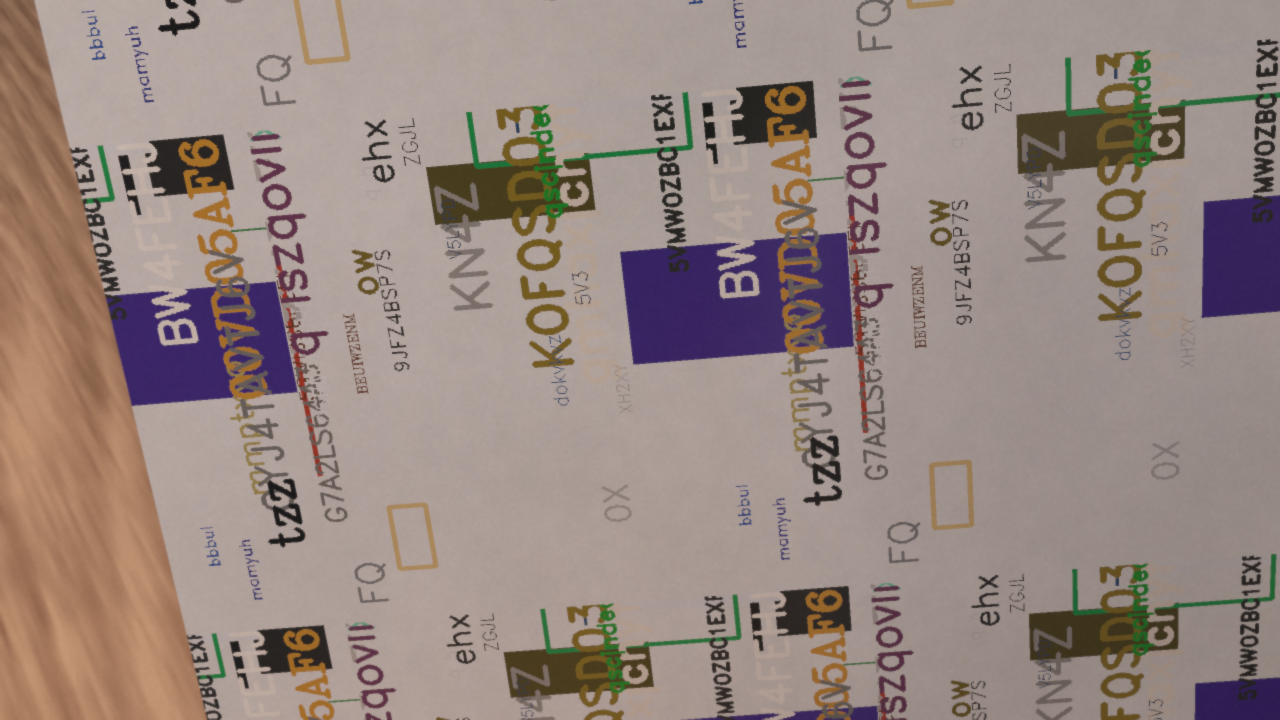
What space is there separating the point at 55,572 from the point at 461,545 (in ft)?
1.075

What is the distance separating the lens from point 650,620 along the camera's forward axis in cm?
36.6

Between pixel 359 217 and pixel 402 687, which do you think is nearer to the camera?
pixel 359 217

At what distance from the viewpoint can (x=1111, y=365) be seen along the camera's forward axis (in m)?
0.342

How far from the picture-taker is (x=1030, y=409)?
1.135 ft

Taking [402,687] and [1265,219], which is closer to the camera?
[1265,219]

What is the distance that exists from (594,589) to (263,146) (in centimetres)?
9.6

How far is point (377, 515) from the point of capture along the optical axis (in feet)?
1.174

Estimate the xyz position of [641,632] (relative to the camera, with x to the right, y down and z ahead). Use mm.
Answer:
(0, 47, 368)

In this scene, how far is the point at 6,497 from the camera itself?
2.285ft

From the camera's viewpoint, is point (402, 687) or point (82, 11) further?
point (402, 687)

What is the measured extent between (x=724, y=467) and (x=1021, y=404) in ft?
0.164

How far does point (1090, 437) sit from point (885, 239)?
5.0 cm

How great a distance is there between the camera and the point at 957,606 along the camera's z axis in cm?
36.4

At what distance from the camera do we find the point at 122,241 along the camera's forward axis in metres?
0.336

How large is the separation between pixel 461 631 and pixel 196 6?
11.8 cm

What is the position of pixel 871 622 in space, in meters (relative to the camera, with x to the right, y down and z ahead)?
(0.040, 0.045, 0.365)

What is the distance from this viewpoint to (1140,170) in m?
0.327

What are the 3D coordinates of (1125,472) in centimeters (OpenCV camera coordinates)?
(8.1, 1.9, 35.1)

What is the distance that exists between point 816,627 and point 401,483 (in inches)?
3.00

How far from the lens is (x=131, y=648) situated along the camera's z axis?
1.992ft
